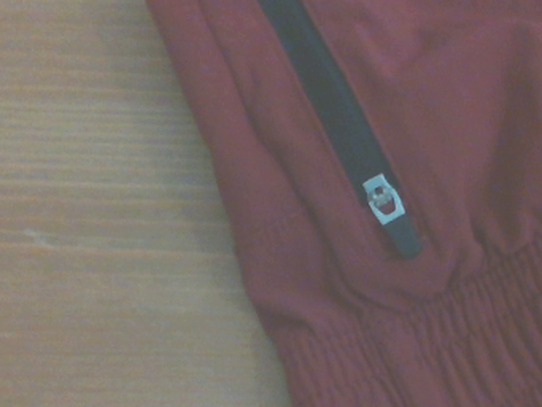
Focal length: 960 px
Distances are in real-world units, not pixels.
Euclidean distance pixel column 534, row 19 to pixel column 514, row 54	0.017 metres
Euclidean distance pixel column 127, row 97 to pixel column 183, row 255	0.045 metres
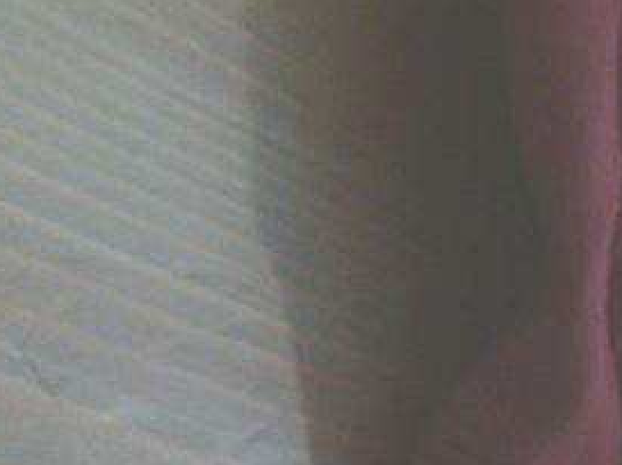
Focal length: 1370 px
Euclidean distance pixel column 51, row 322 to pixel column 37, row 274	0.006 metres
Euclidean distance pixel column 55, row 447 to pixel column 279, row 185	0.042 metres
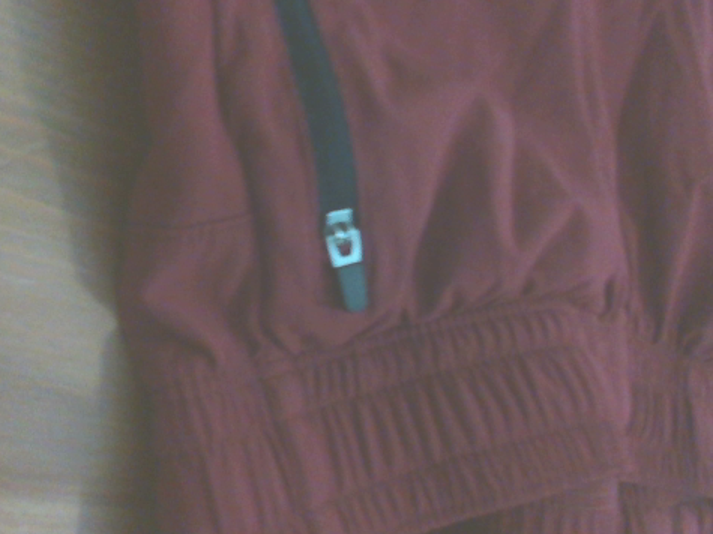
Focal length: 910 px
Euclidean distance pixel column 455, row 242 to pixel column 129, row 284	0.072 metres
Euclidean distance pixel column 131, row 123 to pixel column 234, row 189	0.027 metres
